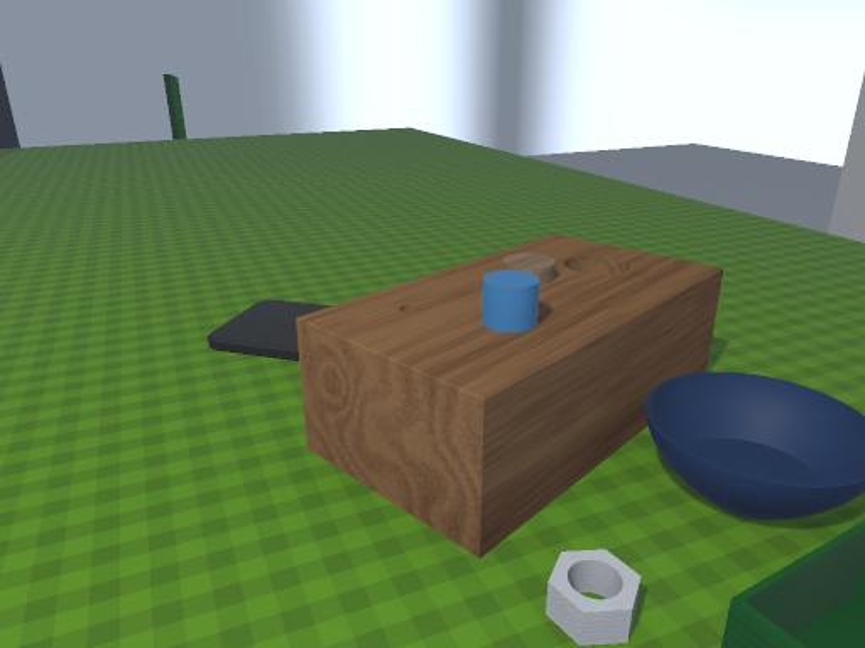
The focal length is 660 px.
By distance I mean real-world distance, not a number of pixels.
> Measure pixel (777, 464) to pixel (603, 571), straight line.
11 cm
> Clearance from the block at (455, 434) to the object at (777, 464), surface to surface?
1 cm
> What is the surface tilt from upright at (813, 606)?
0°
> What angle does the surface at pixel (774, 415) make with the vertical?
35°
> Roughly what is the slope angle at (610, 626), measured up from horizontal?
90°
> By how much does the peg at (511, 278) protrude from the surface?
2 cm
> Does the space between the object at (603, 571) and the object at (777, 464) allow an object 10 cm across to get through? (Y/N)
N
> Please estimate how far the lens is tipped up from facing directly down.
68°
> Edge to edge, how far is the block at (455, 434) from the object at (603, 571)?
3 cm
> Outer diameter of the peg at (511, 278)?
2 cm
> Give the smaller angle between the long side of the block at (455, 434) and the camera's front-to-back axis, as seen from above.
44°
